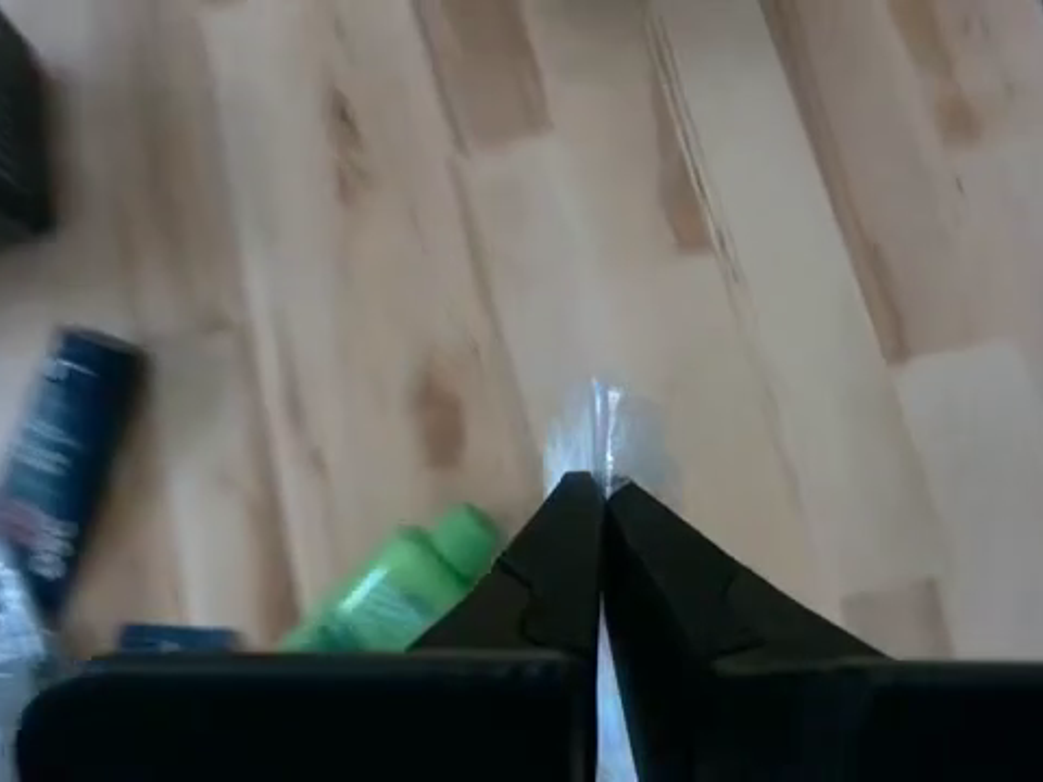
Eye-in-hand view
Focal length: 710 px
Operator: I'm curious how long the dark blue tube at 59,470 is.
Robot: 9.2 cm.
Operator: Before the grasp: does the dark blue tube at 59,470 fit within a 2 cm grip aperture?
Robot: Nope.
Operator: Work out how far the dark blue tube at 59,470 is from the camera's viewpoint.
Robot: 25.3 cm.
